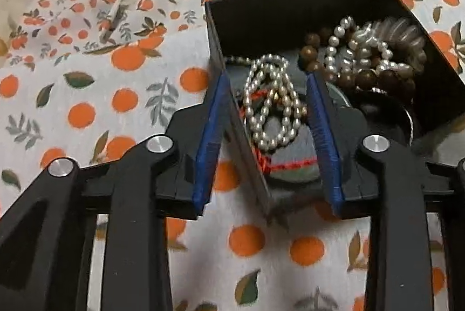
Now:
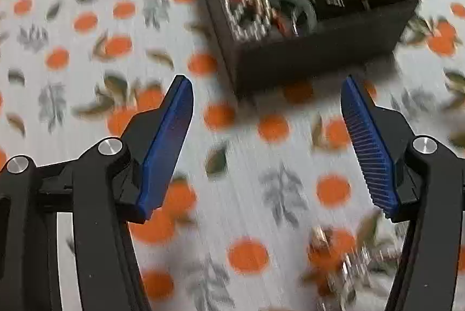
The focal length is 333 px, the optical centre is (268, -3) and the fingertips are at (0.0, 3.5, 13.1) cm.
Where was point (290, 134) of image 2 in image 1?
[325, 256]
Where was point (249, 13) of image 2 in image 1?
[275, 112]
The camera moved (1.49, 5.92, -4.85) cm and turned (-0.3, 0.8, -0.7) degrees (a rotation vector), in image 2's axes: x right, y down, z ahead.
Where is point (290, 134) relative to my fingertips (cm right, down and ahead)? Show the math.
Match in image 1: (325, 256)
Lens distortion: too large to triangulate
Depth: about 19.2 cm
Right of the camera: about 1.4 cm
Down from the camera: about 8.4 cm
Offset = (right, down, depth) - fingertips = (1.4, 8.4, 19.2) - (0.0, 3.5, 13.1) = (1.4, 4.9, 6.1) cm
Would the fingertips close on that exact spot? no
